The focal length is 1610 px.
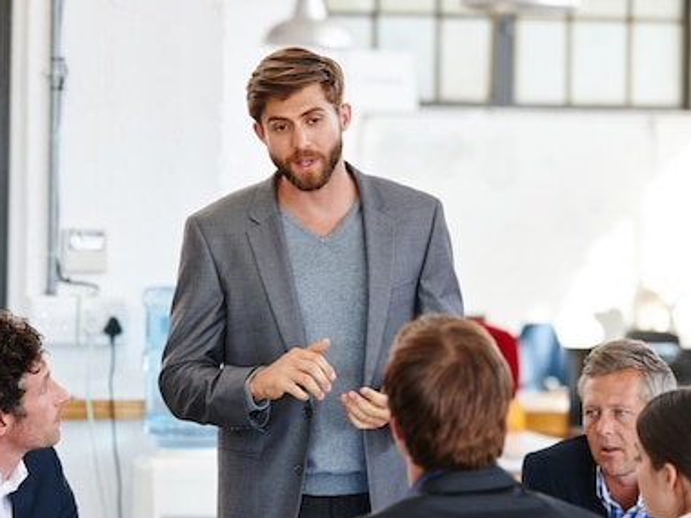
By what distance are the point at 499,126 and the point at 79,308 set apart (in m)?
6.13

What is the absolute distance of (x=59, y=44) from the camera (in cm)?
464

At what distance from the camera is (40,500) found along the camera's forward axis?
2892mm

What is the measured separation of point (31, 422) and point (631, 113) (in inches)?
324

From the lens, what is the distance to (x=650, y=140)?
34.5ft

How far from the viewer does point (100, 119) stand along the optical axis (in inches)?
183

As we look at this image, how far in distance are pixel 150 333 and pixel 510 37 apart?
6.29m

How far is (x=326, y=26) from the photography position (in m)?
8.81

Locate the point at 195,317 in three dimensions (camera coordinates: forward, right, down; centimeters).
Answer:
(307, -29, 11)

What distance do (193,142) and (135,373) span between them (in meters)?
0.70

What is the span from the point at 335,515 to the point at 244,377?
1.05ft

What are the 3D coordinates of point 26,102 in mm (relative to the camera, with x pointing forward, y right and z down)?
(4659, -928, -455)

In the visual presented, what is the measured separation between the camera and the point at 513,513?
1918mm

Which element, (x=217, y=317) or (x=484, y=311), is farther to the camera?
(x=484, y=311)

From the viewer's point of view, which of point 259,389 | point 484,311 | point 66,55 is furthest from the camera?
point 484,311

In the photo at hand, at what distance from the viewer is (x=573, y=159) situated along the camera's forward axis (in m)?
10.5

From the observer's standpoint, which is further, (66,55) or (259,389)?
(66,55)

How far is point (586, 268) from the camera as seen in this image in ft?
34.7

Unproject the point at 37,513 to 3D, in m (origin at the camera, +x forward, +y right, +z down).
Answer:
(2.88, -0.56, 0.46)

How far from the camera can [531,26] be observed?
10.5m

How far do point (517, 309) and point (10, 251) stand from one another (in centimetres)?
614

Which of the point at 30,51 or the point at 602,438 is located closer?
the point at 602,438

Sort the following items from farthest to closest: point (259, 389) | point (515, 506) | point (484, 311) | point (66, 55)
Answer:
point (484, 311) → point (66, 55) → point (259, 389) → point (515, 506)
